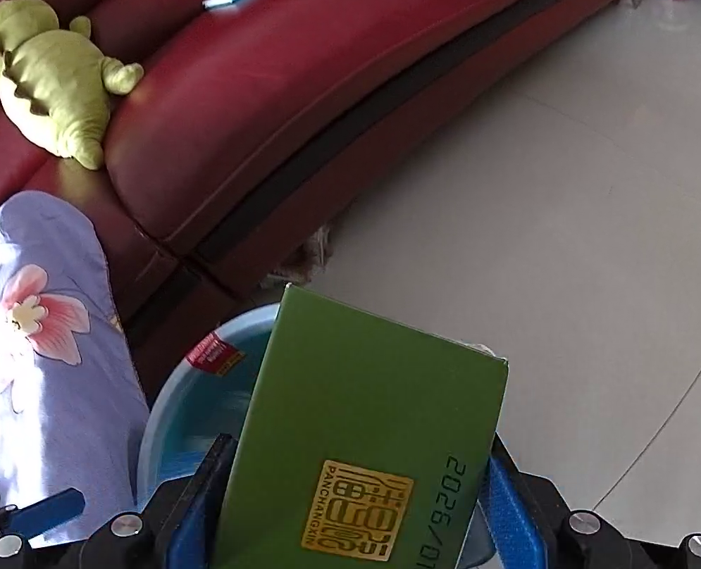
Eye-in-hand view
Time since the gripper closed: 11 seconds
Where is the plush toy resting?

The plush toy is on the dark red sofa.

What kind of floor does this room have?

Pale, glossy tiles

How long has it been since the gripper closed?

11 seconds

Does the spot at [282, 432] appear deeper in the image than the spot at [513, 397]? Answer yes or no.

No

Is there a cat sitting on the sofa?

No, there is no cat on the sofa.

